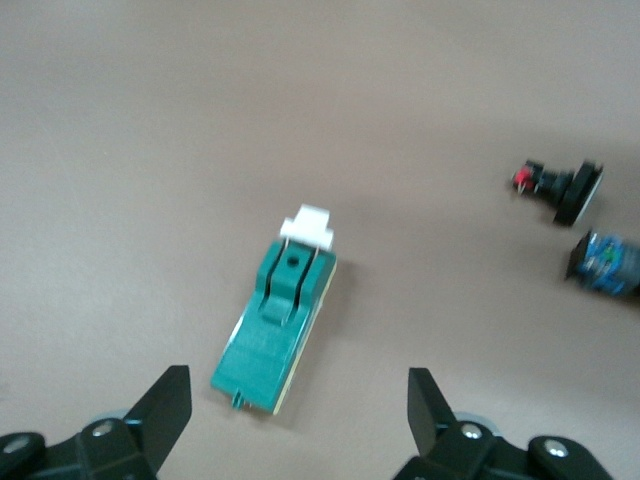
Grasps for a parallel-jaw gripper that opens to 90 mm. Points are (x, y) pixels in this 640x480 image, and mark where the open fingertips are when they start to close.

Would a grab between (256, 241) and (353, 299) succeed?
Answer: Yes

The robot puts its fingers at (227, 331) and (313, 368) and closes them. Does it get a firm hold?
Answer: Yes

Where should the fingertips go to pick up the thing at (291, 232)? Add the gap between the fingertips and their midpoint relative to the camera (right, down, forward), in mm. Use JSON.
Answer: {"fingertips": [[240, 297], [326, 328]], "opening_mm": 66, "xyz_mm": [-29, 49, 275]}

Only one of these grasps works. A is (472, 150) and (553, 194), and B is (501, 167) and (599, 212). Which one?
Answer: B

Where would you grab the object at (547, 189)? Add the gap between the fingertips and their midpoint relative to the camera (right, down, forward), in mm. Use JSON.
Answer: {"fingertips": [[507, 166], [593, 215]], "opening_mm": 83, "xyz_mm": [202, -48, 344]}

